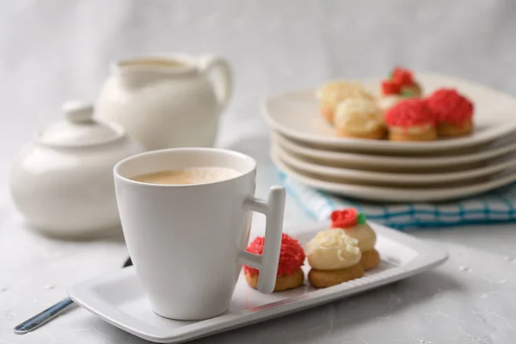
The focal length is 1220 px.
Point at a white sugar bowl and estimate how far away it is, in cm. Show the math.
Location: (71, 175)
Endpoints: (47, 232), (92, 107)
Size in pixels = √((92 - 47)² + (232 - 107)²) = 133 px
True size ≈ 10.0 cm
Distance from the camera = focal length × true size / size in pixels = 1220 × 10.0 / 133 = 91.7 cm
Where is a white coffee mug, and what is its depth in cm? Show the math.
Location: (196, 230)
Endpoints: (153, 151), (229, 304)
Size in pixels = √((229 - 153)² + (304 - 151)²) = 171 px
True size ≈ 10.4 cm
Distance from the camera = focal length × true size / size in pixels = 1220 × 10.4 / 171 = 74.2 cm
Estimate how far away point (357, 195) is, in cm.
94.5
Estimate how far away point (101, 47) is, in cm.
132.8
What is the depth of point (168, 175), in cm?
77.2
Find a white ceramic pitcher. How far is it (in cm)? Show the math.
Location: (167, 100)
Endpoints: (98, 101), (229, 96)
Size in pixels = √((229 - 98)² + (101 - 96)²) = 131 px
True size ≈ 11.3 cm
Distance from the camera = focal length × true size / size in pixels = 1220 × 11.3 / 131 = 105.2 cm
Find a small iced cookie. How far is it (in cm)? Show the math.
Location: (358, 233)
Endpoints: (341, 210), (377, 264)
Size in pixels = √((377 - 341)² + (264 - 210)²) = 65 px
True size ≈ 4.4 cm
Distance from the camera = focal length × true size / size in pixels = 1220 × 4.4 / 65 = 82.6 cm
